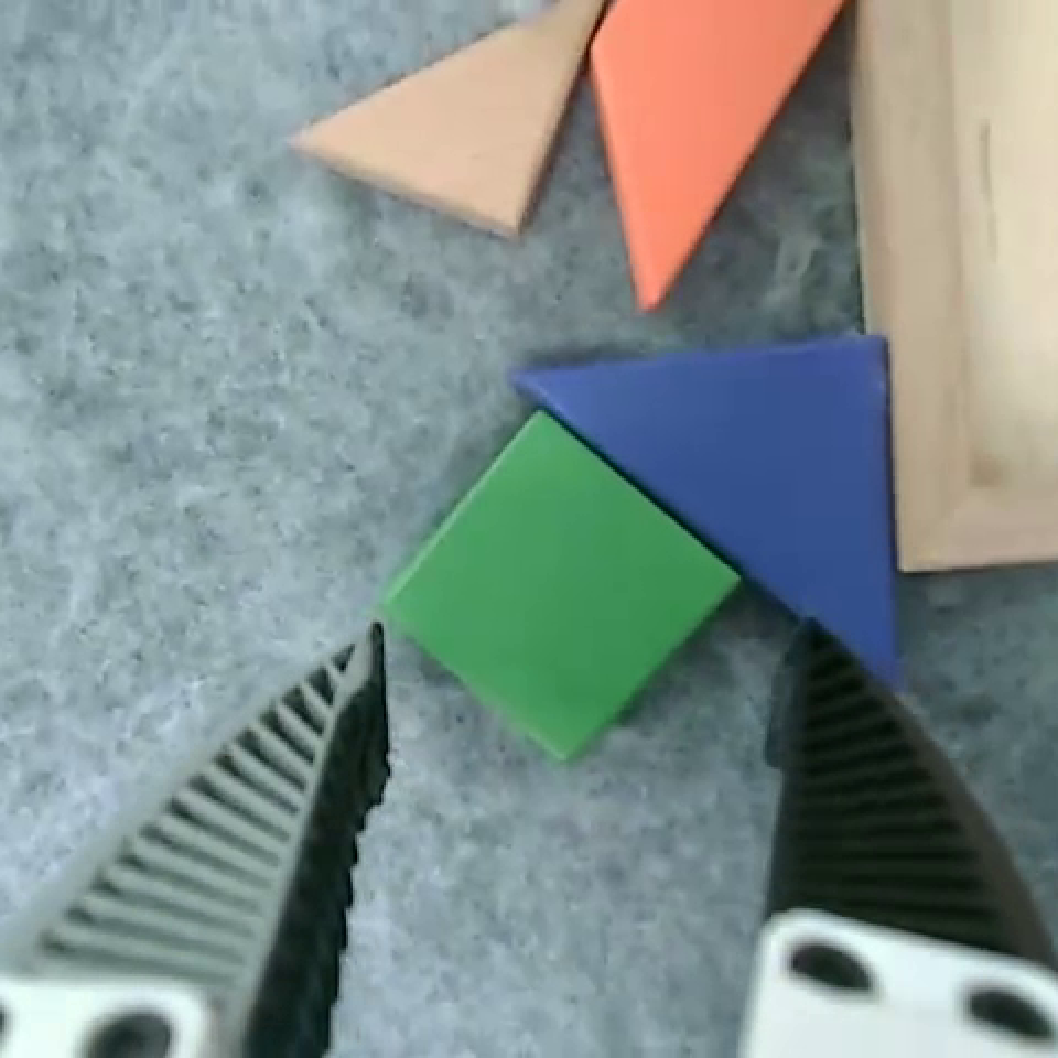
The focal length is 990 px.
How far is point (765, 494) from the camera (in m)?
0.132
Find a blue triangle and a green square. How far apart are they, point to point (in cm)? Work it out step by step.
Blue triangle: at (765, 452), depth ≈ 13.2 cm
Green square: at (556, 583), depth ≈ 13.5 cm
Gap in the image plane ≈ 3.2 cm
Depth gap = 13.5 − 13.2 = 0.3 cm
Distance = √(gap in the image plane² + depth gap²) = √(3.2² + 0.3²) = 3.2 cm
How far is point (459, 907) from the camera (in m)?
0.150
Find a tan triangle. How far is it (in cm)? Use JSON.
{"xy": [457, 122], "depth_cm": 13.3}
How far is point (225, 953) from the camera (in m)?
0.079
